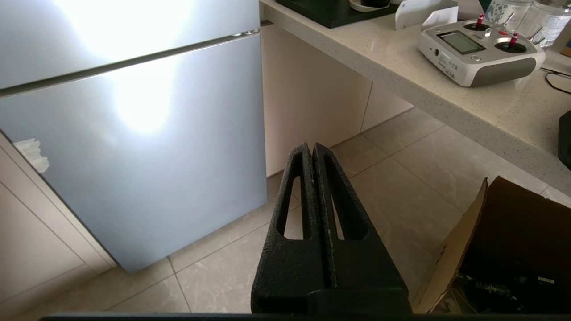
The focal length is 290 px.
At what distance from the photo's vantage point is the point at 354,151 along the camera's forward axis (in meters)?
1.54

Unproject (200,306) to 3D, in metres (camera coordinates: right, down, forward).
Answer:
(-0.304, 0.514, 1.022)

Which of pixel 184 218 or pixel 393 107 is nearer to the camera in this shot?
pixel 184 218

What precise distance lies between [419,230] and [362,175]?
0.36 meters

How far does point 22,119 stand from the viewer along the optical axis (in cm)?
59.3

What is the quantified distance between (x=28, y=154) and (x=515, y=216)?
54.24 inches

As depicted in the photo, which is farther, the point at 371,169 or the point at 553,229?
the point at 371,169

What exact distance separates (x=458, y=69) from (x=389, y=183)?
985mm

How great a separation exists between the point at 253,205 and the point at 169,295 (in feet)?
1.50

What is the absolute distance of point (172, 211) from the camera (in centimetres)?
98.9

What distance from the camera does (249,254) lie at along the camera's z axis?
1157mm

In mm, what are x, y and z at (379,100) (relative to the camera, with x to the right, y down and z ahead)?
(481, -309, 1483)

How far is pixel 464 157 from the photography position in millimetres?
1519

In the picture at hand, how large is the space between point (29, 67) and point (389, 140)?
1492 mm

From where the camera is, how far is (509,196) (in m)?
0.94

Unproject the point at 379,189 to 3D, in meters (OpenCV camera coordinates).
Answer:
(0.446, 0.135, 1.377)

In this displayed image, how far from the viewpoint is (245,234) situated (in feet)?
4.00

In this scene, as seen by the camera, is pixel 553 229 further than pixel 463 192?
No

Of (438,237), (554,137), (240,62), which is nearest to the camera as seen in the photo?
(554,137)

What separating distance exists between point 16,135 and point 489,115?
89.2 cm

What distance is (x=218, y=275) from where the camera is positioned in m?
1.10

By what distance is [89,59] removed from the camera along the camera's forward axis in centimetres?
59.7

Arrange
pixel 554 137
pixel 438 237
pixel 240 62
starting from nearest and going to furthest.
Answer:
pixel 554 137, pixel 240 62, pixel 438 237
